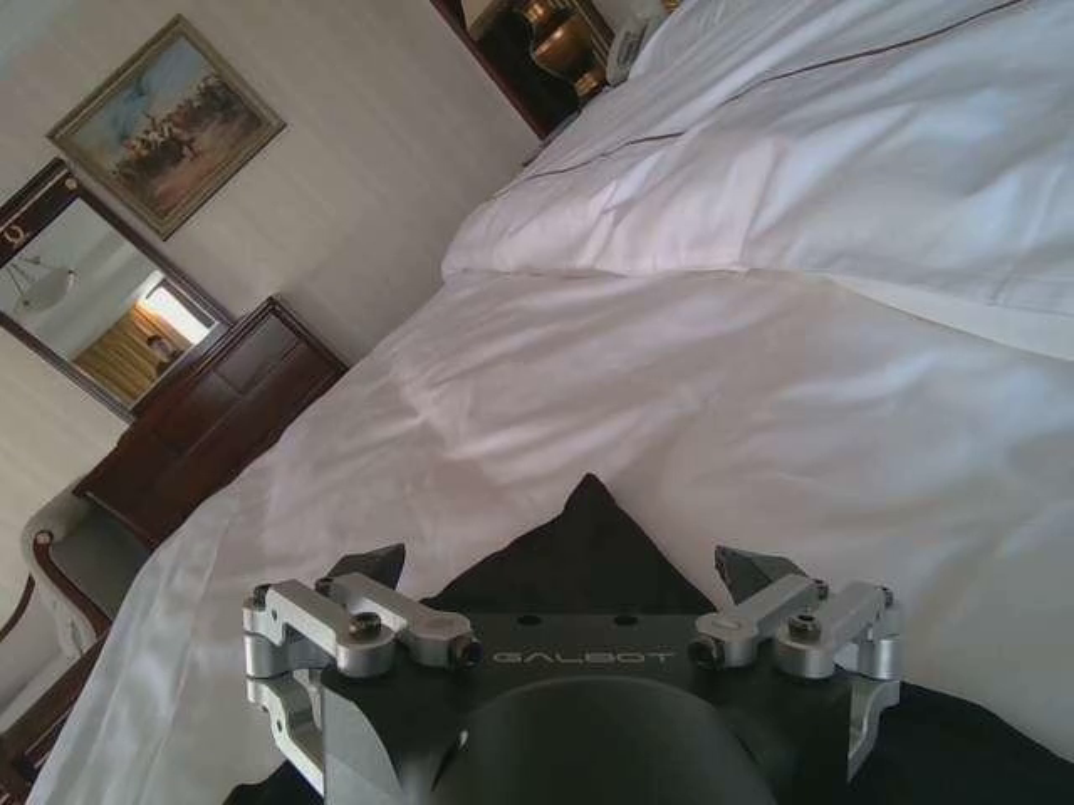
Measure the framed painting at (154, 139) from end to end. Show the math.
Physical span ≈ 80.0 cm
Edges: (105, 187), (231, 68)
Span in pixels = √((231 - 105)² + (187 - 68)²) = 173 px
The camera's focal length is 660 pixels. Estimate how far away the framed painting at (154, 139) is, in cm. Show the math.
Depth = focal length × physical span / span in pixels = 660 × 80.0 / 173 = 305.2 cm
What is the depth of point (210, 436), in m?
2.898
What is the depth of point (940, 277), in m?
0.297
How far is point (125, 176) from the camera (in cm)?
300.7
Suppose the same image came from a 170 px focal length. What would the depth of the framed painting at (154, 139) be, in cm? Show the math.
Depth = focal length × physical span / span in pixels = 170 × 80.0 / 173 = 78.6 cm
